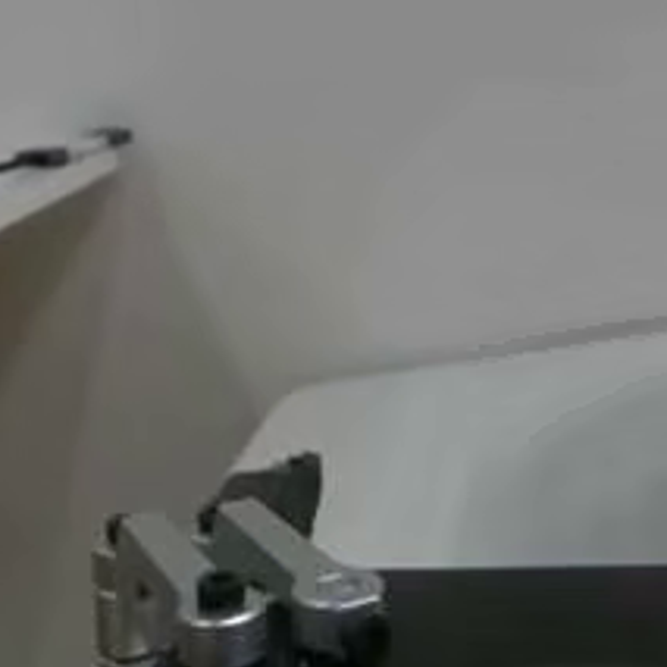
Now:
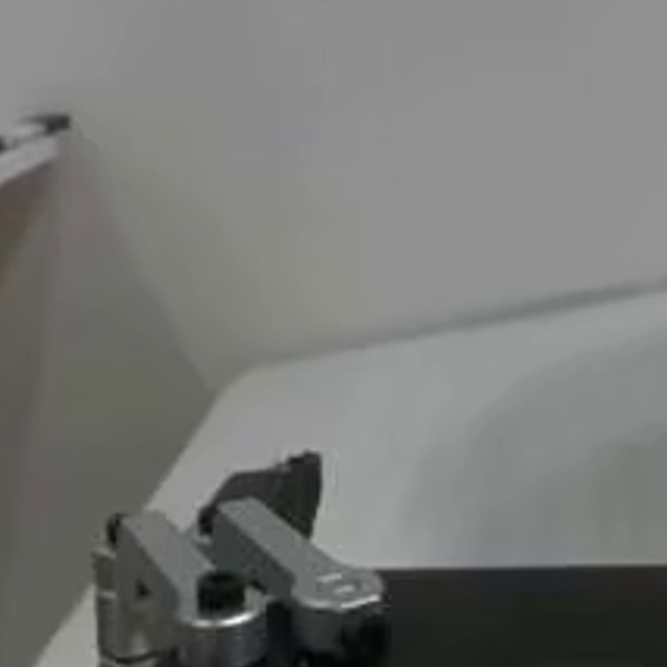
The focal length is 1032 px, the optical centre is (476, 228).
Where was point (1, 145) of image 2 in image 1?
[66, 157]
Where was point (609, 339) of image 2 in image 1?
[660, 371]
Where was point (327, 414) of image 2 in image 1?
[373, 432]
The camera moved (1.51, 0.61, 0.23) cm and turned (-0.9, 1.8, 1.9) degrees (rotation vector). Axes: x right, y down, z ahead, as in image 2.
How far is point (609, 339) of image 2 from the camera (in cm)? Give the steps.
Same point in image 1: (660, 371)
Lens distortion: small
Without the rotation = (660, 371) rotated by (0.9, -1.8, -1.9) degrees = (631, 348)
Disparity in x = 631 − 609 = 22 px
Pixels from centre = 631 − 476 = 155 px
Depth = (focal length × move right − pixels from centre × move ahead) / disparity = (1032 × 1.51 − 155 × 0.23) / 22 = (1558.32 − 35.65) / 22 = 1522.67 / 22 = 69.2 cm
